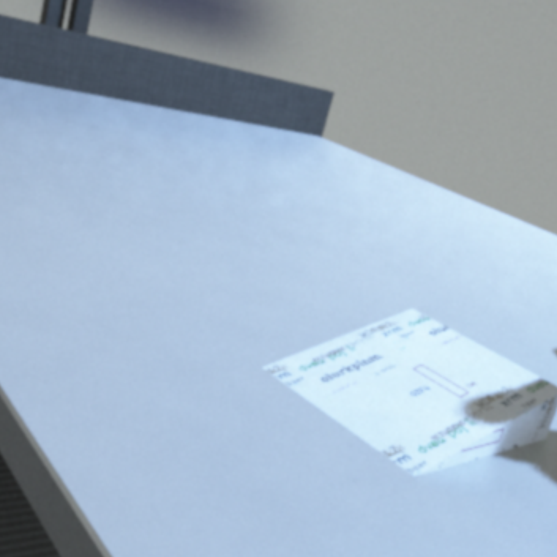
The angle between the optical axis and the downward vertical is 74°.
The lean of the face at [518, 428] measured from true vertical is 1°.
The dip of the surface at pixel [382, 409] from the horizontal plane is 14°.
